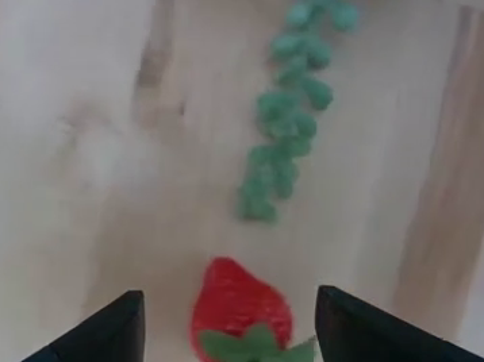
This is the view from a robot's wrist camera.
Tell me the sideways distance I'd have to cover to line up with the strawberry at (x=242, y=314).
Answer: Right by 0.5 cm
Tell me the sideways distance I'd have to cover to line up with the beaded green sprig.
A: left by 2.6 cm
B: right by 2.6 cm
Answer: B
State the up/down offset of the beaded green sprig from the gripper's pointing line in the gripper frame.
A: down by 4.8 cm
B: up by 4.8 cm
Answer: B
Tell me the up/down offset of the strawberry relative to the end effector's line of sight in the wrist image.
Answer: Down by 0.8 cm
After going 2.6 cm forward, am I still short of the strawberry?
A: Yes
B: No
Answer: B
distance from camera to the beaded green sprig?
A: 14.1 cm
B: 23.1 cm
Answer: A
